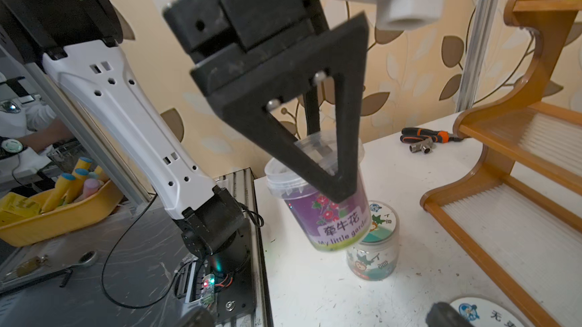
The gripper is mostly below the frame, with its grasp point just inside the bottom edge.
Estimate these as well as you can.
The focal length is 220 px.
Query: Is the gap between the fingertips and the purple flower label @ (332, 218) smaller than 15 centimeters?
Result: yes
